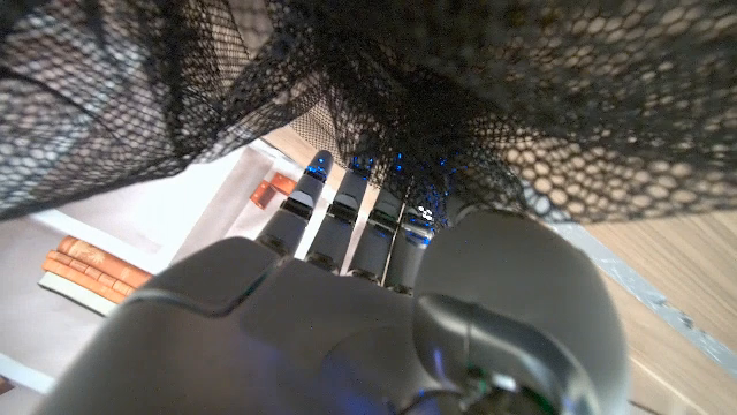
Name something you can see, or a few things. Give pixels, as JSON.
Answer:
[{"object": "netting", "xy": [462, 104]}]

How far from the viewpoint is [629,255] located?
154 millimetres

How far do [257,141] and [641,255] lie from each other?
0.42 metres

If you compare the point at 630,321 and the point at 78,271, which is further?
the point at 78,271

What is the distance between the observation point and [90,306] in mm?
316

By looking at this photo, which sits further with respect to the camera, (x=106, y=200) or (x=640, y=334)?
(x=106, y=200)

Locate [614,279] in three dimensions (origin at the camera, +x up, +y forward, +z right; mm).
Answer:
(-41, 183, 173)

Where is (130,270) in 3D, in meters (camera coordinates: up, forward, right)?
(-0.063, 0.329, -0.311)

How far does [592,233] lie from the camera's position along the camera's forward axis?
15.6 cm

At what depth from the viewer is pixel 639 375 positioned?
1.079 feet

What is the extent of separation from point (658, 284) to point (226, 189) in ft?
1.45

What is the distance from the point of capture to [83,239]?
1.058 ft

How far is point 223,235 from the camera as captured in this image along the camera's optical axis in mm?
356

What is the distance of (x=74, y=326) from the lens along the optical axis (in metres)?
0.31

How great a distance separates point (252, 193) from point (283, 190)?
0.04 m

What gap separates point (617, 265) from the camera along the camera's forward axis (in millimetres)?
168

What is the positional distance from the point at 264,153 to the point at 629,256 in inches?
15.85
